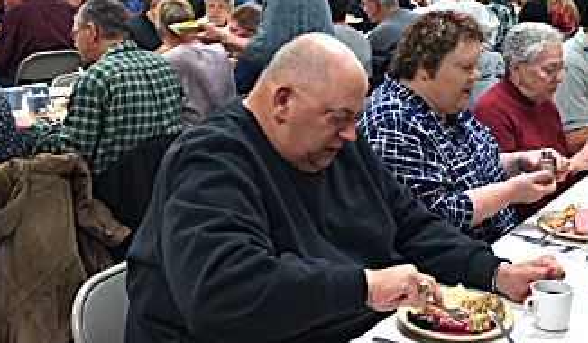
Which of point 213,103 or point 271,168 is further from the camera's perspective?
point 213,103

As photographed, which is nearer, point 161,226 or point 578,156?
point 161,226

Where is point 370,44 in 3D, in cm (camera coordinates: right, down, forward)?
(47, -79, 582)

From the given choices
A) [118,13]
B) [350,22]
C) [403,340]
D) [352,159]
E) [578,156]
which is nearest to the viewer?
[403,340]

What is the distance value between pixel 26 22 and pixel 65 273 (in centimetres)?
297

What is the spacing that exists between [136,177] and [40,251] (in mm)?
469

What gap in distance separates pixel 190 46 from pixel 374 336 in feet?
9.34

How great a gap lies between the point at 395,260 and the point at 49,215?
4.80 ft

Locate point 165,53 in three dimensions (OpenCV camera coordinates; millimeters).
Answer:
(-592, -546, 4425)

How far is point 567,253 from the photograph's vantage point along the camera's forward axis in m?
2.21

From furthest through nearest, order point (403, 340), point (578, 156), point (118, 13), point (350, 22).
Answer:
1. point (350, 22)
2. point (118, 13)
3. point (578, 156)
4. point (403, 340)

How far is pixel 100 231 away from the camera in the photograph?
332 centimetres

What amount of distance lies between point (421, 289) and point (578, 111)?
6.68 ft

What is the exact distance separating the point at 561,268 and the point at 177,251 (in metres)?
0.87

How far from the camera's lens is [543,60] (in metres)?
2.95

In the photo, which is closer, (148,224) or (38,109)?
(148,224)

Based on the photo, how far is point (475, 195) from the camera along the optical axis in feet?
8.12

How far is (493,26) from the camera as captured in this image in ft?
20.3

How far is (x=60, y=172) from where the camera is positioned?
10.3 ft

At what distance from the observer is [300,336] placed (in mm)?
1794

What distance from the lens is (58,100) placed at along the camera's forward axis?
4795 millimetres

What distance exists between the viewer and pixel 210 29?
4.82 meters

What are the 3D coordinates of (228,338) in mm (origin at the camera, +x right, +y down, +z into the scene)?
(-110, 282, 1633)
